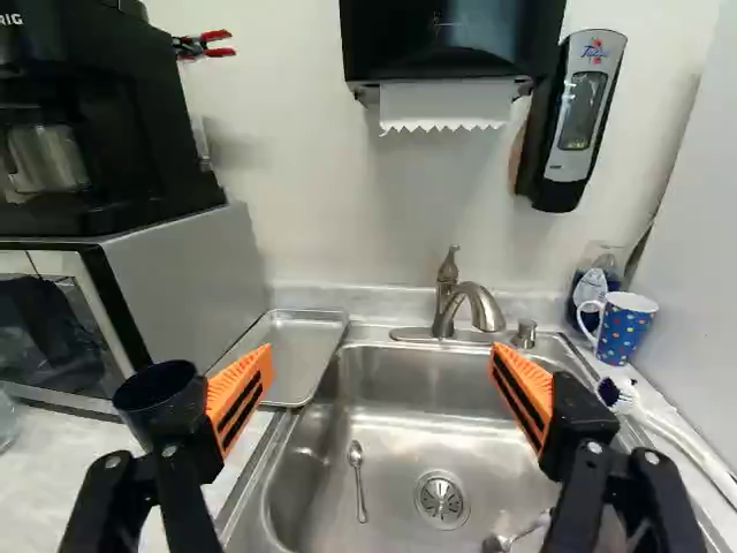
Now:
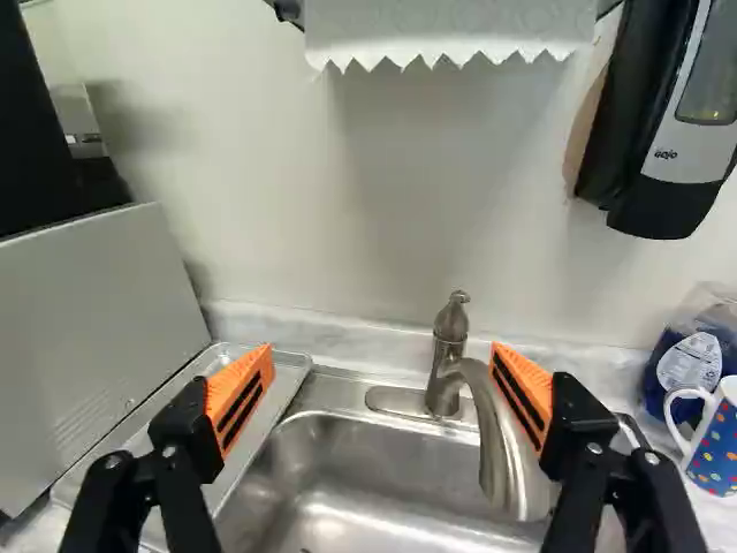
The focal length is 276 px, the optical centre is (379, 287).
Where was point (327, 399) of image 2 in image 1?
[364, 337]
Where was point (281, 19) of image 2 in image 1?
[356, 99]
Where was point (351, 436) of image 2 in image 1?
[383, 358]
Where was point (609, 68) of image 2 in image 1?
[527, 121]
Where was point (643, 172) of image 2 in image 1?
[545, 176]
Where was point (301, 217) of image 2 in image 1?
[341, 212]
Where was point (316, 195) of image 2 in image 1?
[353, 196]
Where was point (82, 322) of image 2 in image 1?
[212, 278]
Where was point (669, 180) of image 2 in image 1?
[558, 180]
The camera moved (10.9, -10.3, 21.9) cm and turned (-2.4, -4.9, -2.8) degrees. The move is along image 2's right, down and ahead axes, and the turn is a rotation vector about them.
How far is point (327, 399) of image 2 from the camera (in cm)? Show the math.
Same point in image 1: (364, 337)
Lens distortion: small
Corrected for the turn = (364, 337) rotated by (2.4, 4.9, 2.8) degrees = (386, 325)
Disparity in y = 325 - 399 = -74 px
Pixels from centre = 325 - 287 = 38 px
Depth = (focal length * move down - pixels from centre * move ahead) / disparity = (276 * (-10.3) - 38 * 21.9) / (-74) = (-2842.8 - 832.2) / (-74) = -3675 / (-74) = 49.7 cm
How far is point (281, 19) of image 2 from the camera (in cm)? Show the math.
Same point in image 1: (356, 99)
Lens distortion: small
Corrected for the turn = (356, 99) rotated by (2.4, 4.9, 2.8) degrees = (389, 82)
Disparity in x = 389 - 281 = 108 px
Pixels from centre = 389 - 379 = 10 px
Depth = (focal length * move right - pixels from centre * move ahead) / disparity = (276 * 10.9 - 10 * 21.9) / 108 = (3008.4 - 219) / 108 = 2789.4 / 108 = 25.8 cm
